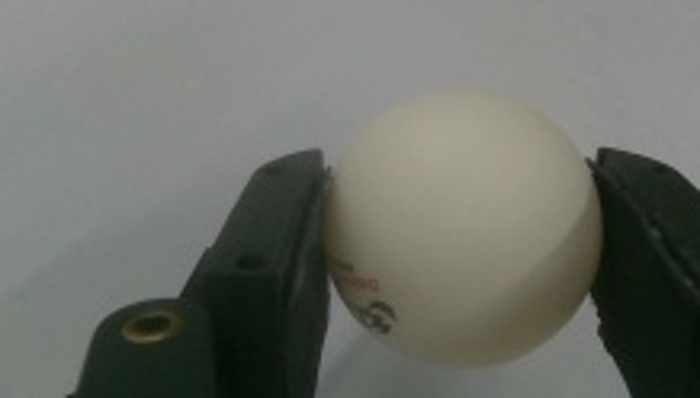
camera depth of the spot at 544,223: 7 centimeters
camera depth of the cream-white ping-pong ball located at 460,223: 7 centimeters
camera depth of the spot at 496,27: 20 centimeters
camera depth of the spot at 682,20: 21 centimeters
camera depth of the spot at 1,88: 17 centimeters
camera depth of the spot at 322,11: 20 centimeters
